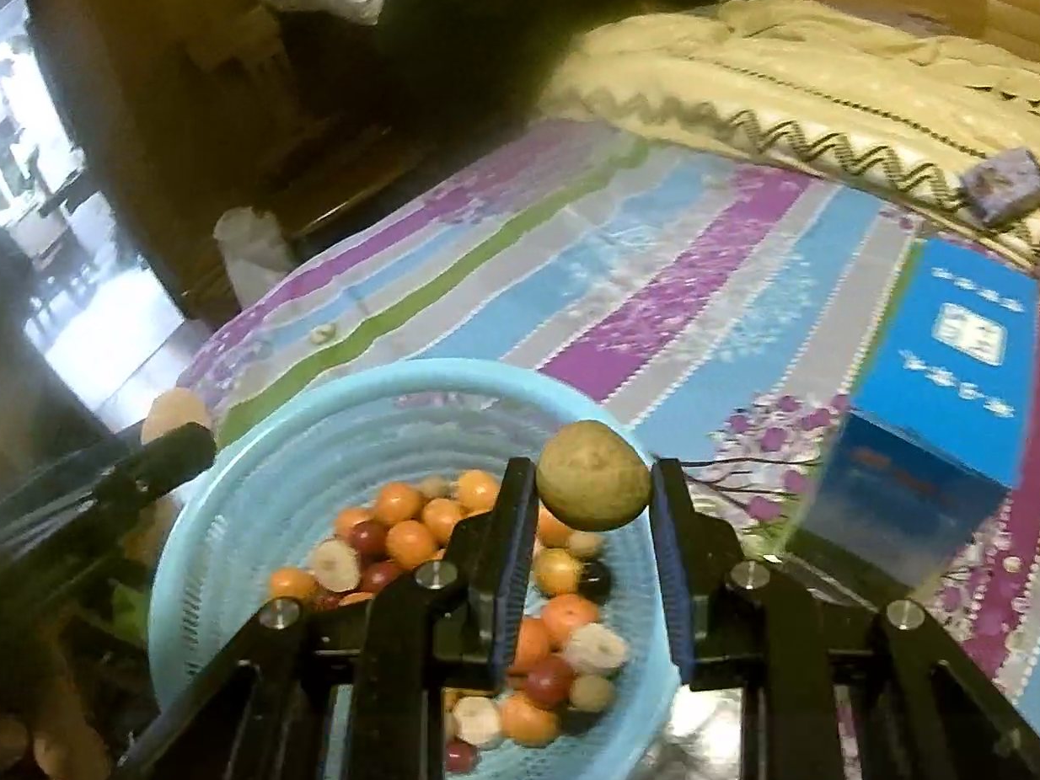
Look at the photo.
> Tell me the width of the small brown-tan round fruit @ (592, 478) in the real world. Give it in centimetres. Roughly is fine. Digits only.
3
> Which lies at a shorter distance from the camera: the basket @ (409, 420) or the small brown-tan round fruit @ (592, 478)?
small brown-tan round fruit
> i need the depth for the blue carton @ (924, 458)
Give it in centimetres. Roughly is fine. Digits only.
17
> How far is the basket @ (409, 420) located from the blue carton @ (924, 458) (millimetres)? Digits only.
350
